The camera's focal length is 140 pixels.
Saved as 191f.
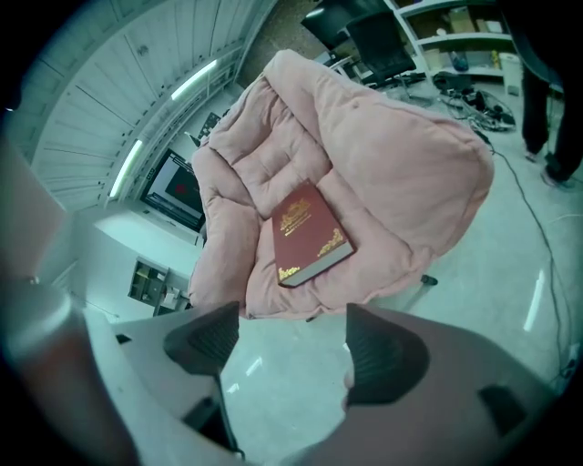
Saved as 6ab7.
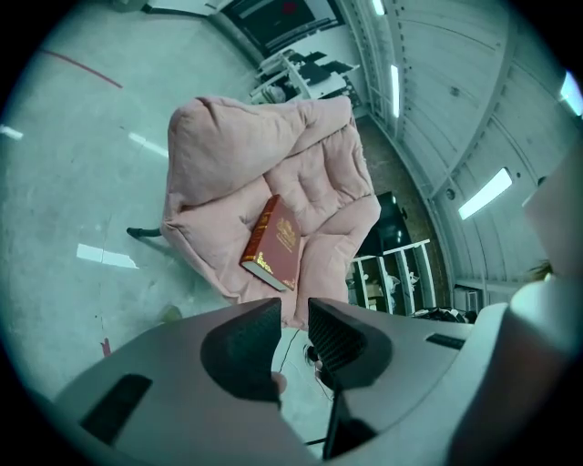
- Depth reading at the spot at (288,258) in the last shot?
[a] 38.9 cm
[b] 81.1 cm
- a
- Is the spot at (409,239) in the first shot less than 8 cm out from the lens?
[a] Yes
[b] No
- b
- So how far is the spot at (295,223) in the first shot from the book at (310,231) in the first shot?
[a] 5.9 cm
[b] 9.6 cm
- a
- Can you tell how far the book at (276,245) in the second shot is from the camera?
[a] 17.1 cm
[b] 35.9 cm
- b
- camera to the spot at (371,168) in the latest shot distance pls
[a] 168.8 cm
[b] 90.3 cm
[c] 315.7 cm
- c
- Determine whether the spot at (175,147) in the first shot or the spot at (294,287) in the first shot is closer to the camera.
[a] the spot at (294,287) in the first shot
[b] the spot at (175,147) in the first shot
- a
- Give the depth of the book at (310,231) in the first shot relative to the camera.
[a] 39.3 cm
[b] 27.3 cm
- b
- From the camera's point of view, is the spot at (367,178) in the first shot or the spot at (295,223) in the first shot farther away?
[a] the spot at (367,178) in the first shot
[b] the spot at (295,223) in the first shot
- b
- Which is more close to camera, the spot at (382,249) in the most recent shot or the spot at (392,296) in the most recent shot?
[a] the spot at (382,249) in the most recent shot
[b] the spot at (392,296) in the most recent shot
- a
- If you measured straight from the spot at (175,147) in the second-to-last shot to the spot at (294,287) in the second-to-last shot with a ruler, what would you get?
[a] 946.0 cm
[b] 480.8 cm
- b
